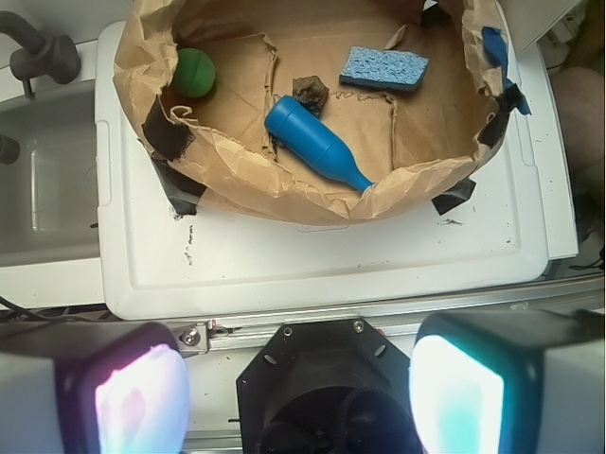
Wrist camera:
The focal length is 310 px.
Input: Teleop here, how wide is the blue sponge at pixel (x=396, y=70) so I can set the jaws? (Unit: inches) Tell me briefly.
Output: That'd be about 1.2 inches.
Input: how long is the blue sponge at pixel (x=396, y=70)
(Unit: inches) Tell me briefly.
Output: 2.5 inches, roughly.
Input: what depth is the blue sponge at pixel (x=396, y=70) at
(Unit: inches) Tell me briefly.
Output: The depth is 9.9 inches.
